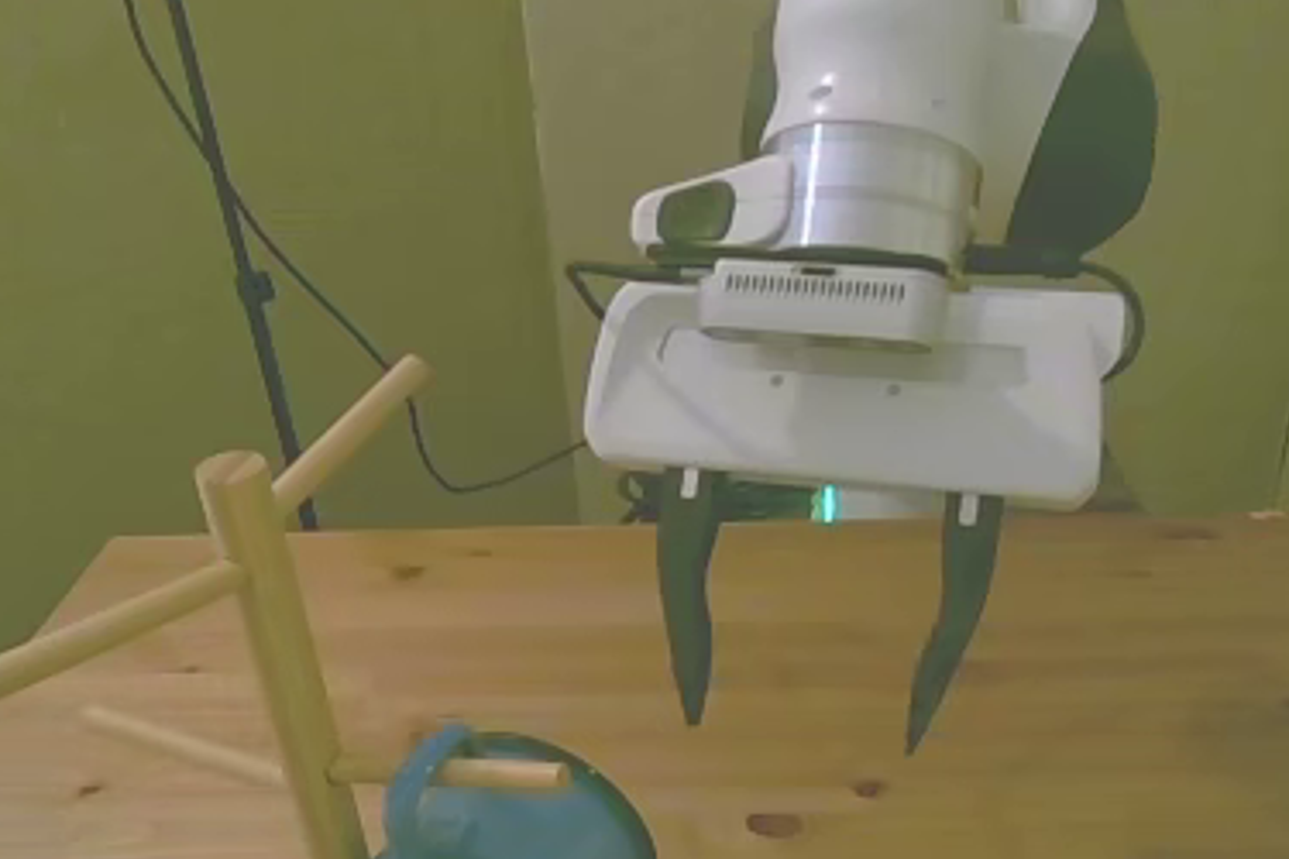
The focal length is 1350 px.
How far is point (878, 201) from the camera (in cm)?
48.5
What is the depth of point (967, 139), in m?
0.500
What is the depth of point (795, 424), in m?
0.513
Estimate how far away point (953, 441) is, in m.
0.497
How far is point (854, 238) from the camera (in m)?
0.485
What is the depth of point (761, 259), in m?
0.522
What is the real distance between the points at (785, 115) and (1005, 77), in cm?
12.2
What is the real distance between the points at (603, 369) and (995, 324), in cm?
15.1
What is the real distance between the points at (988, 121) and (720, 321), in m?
0.154
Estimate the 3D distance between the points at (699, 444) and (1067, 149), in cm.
20.7
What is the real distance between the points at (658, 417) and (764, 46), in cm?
16.8
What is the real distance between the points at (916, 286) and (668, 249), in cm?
9.6
